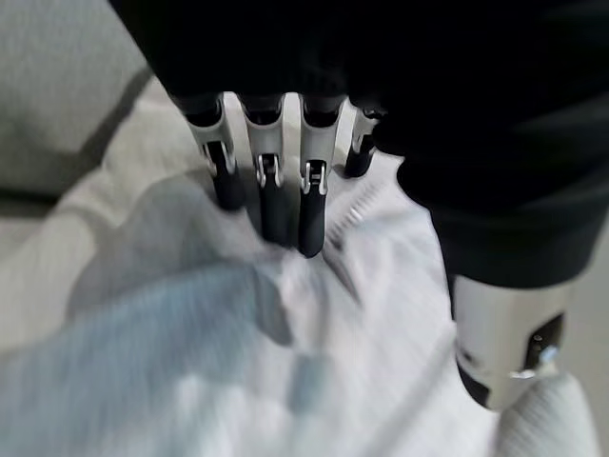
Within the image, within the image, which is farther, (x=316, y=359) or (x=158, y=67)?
(x=316, y=359)

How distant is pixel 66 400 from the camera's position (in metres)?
0.089

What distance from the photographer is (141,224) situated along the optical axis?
0.129m

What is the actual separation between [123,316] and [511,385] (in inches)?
4.73

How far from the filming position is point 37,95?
16.6 cm

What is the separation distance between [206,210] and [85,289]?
0.055m

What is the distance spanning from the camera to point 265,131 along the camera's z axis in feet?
0.400

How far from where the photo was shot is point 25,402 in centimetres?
8.6

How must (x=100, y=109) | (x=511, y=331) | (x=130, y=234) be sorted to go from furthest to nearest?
(x=100, y=109) > (x=130, y=234) > (x=511, y=331)

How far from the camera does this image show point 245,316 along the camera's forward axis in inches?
4.54

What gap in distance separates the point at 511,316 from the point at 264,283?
8.6 centimetres

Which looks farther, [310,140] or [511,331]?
[310,140]

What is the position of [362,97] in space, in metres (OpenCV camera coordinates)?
(0.011, -0.031, 0.062)

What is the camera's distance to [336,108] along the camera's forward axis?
11.7 centimetres

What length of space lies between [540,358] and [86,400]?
4.96 inches

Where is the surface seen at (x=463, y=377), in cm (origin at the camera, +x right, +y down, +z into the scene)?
(4.5, 3.9, 8.9)

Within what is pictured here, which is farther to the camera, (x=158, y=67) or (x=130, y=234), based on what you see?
(x=130, y=234)

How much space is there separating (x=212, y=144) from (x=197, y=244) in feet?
0.138

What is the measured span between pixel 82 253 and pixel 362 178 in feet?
0.440

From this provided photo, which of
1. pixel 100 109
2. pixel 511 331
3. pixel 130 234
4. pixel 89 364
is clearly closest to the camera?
pixel 511 331

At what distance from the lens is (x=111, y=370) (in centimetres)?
9.5

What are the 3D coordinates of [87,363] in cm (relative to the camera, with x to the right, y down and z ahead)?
(-7.1, 3.7, 9.4)

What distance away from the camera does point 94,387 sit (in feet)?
0.302
